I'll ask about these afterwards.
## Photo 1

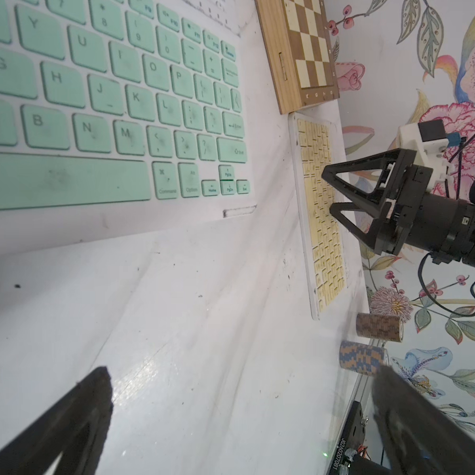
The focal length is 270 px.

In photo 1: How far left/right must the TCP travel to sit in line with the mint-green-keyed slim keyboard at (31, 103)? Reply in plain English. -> 79 mm to the left, roughly.
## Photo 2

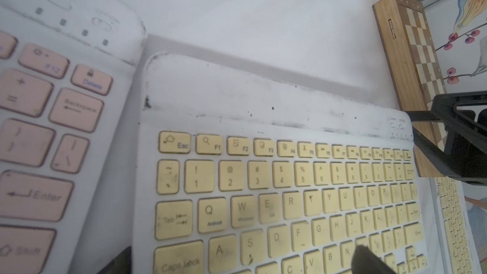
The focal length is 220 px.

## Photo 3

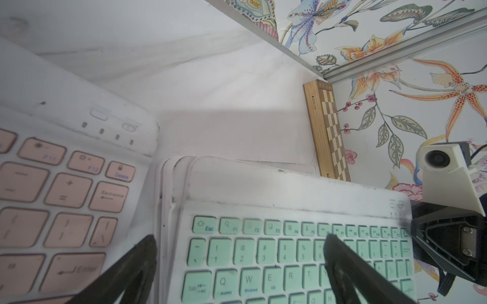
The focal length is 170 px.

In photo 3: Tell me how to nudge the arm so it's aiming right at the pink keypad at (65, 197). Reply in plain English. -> Jog 87 mm to the left and 30 mm up.
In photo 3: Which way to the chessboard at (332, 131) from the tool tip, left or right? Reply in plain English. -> Confirmed: right.
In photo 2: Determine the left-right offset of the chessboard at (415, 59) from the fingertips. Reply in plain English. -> Should be 226 mm to the right.
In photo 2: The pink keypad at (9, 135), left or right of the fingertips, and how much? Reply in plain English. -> Roughly 86 mm to the left.
